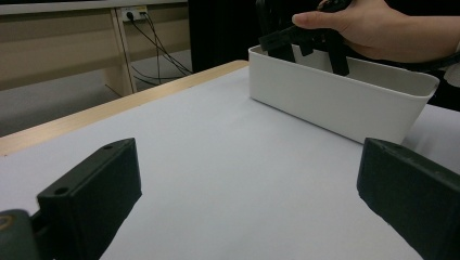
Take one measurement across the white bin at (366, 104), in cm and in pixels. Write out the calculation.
True span ~ 25.8 cm
Edges: (249, 77), (419, 114)
Span in the image = sqrt((419 - 249)**2 + (114 - 77)**2) = 174 px
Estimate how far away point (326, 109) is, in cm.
36.3
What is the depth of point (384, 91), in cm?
29.6
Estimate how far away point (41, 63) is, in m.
1.305
